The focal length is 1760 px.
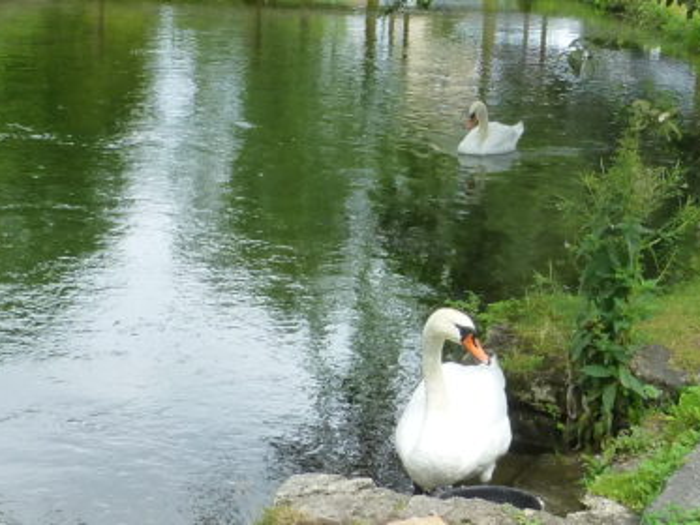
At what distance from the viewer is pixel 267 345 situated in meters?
7.64

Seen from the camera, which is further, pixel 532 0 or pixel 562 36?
pixel 532 0

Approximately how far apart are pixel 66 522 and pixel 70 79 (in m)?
11.0

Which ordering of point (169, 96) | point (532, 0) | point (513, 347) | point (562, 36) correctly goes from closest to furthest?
point (513, 347) → point (169, 96) → point (562, 36) → point (532, 0)

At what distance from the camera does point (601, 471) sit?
5.44 m

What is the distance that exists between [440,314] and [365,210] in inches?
168

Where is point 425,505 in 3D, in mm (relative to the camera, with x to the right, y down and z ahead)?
(199, 642, 4658)

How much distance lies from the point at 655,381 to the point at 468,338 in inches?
27.1

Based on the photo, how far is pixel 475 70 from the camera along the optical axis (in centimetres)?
1831

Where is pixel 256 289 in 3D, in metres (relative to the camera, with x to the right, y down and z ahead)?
(-0.45, 0.13, 8.64)

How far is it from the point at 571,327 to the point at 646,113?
3.04m

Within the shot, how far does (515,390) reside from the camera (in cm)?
668

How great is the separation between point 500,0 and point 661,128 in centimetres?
1931

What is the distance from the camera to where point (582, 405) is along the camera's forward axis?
6134 mm

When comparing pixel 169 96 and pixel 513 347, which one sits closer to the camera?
pixel 513 347

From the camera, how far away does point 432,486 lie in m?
5.74

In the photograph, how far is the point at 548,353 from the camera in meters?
6.88

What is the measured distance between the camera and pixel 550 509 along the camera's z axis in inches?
218

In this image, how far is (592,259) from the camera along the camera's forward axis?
20.4 ft

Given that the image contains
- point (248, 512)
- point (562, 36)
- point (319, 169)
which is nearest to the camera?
point (248, 512)

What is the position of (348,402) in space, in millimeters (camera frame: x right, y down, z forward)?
(-4, 543, 6886)

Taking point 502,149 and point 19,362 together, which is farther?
point 502,149

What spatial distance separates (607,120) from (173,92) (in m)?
3.82
